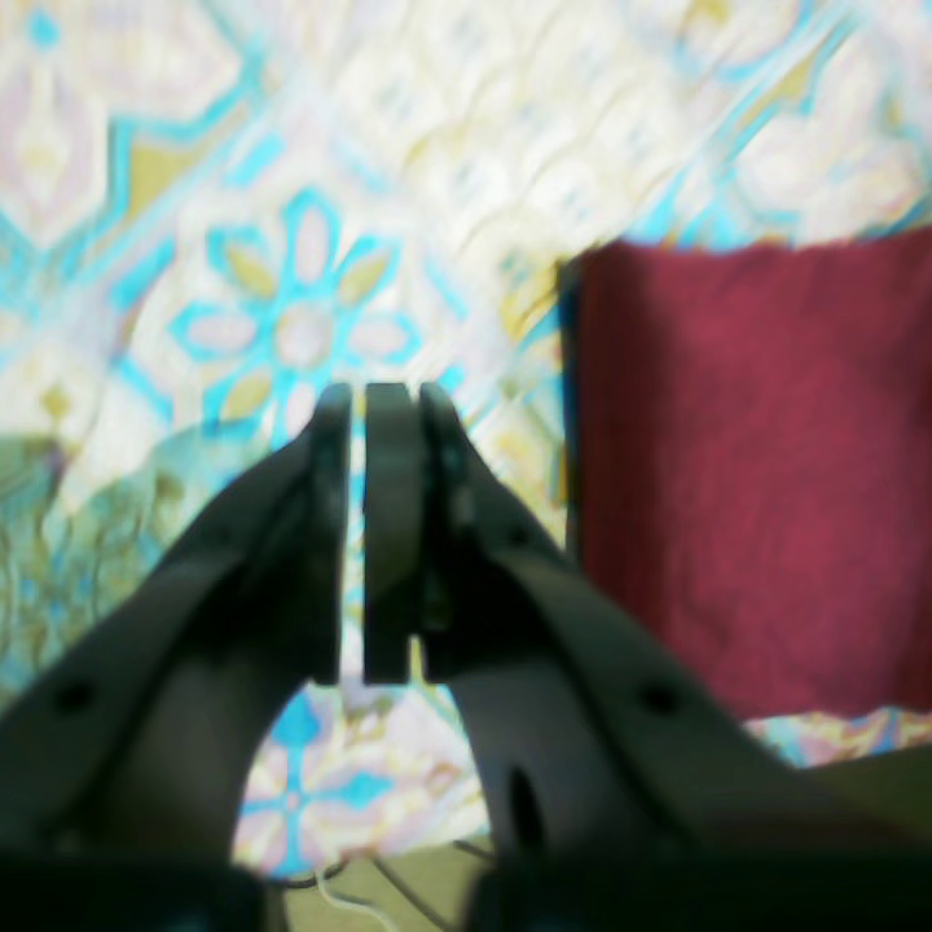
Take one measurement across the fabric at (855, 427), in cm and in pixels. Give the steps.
Actual span ≈ 16.2 cm
Edge pixels: (845, 247), (873, 708)
Span in the image = √((873 - 845)² + (708 - 247)²) = 462 px
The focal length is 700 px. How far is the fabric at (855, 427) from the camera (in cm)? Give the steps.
Depth = focal length · actual span / span in the image = 700 · 16.2 / 462 = 24.5 cm
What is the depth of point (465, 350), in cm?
19.9
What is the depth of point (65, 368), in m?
0.163
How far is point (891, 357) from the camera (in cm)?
23.4
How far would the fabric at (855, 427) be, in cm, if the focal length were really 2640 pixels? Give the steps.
Depth = focal length · actual span / span in the image = 2640 · 16.2 / 462 = 92.6 cm
